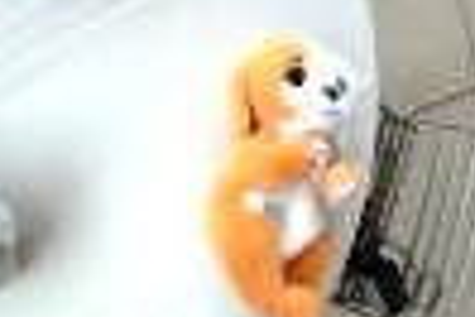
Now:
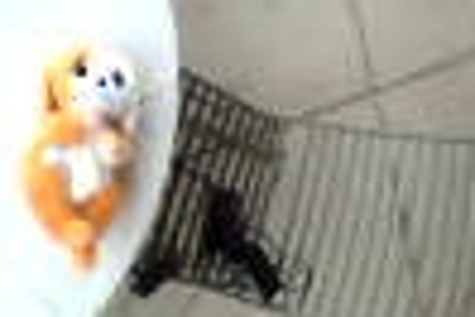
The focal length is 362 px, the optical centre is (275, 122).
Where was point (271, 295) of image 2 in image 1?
[397, 307]
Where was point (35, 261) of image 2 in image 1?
out of view
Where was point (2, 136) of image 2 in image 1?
[151, 148]
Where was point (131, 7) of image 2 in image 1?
out of view
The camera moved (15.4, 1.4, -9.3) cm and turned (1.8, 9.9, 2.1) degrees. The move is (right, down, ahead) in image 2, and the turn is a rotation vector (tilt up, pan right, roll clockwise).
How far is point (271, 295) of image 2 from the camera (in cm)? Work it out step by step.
Match in image 1: (397, 307)
Lens distortion: too large to triangulate
Depth ~ 82.8 cm
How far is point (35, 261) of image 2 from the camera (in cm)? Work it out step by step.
Match in image 1: out of view, so can't triangulate
Depth ~ 31.4 cm
